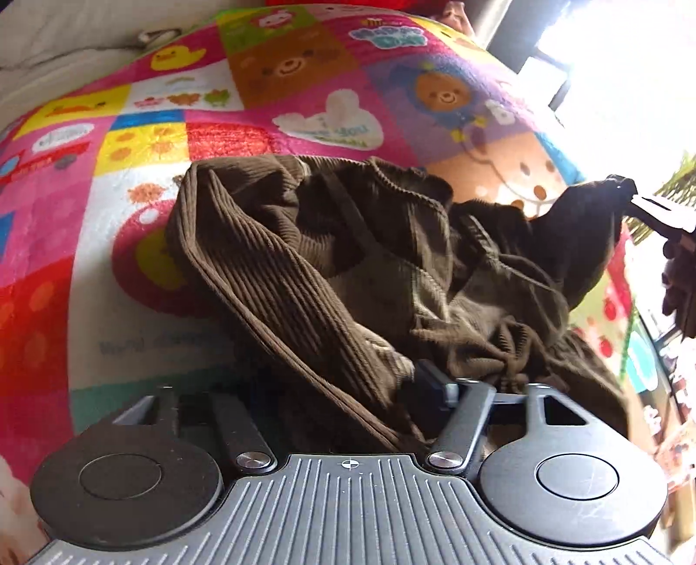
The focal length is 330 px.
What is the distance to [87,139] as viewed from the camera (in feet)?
0.787

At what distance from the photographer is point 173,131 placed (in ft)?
0.921

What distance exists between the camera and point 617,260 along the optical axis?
1.169 feet

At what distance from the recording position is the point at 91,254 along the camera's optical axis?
0.552 ft

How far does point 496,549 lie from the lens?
36 mm

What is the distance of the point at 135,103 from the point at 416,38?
0.480 metres

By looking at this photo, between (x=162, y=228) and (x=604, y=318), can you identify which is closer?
(x=162, y=228)

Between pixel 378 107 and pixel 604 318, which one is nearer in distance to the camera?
pixel 604 318

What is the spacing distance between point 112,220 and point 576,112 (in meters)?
3.022

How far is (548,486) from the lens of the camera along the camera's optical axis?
0.153 ft

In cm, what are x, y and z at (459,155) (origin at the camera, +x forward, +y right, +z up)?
(39.6, 14.5, 17.8)

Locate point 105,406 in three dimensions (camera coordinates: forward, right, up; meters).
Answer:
(0.122, -0.122, -0.058)

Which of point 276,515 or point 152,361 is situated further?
point 152,361

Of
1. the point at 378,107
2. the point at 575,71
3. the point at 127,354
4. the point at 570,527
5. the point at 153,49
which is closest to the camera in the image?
the point at 570,527

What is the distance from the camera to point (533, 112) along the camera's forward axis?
415 mm

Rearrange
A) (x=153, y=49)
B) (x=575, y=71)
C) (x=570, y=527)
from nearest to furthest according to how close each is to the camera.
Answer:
(x=570, y=527)
(x=153, y=49)
(x=575, y=71)

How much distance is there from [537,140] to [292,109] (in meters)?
0.362

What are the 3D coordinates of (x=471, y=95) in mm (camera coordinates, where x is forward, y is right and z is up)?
(398, 178, 284)

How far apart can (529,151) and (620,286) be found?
0.232 m

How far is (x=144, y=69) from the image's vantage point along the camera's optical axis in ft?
1.447

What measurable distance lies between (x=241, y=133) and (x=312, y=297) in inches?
11.14

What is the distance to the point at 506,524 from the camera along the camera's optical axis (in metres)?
0.041

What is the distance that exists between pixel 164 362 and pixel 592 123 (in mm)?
2927
